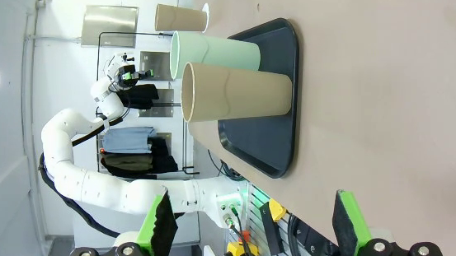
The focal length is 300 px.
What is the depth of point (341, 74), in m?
0.355
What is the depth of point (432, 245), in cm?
8.7
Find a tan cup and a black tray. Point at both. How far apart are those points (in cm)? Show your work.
Tan cup: pixel (217, 92), depth ~ 39.1 cm
Black tray: pixel (260, 141), depth ~ 55.3 cm
Offset in the image plane ~ 9.9 cm
Depth offset = 55.3 - 39.1 = 16.2 cm
Total distance = sqrt(offset in the image plane**2 + depth offset**2) = sqrt(9.9**2 + 16.2**2) = 19.0 cm
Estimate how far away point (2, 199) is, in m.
2.395
